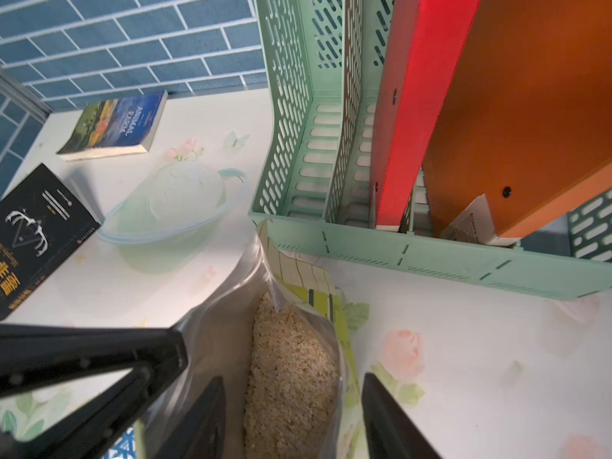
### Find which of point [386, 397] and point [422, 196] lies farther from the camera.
Point [422, 196]

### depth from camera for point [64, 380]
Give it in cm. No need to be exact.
About 7 cm

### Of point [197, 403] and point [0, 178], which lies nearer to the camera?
Point [197, 403]

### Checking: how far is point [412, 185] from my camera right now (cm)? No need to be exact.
About 19 cm

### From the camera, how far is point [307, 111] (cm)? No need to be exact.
About 44 cm

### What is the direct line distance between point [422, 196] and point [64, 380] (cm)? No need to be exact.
About 37 cm

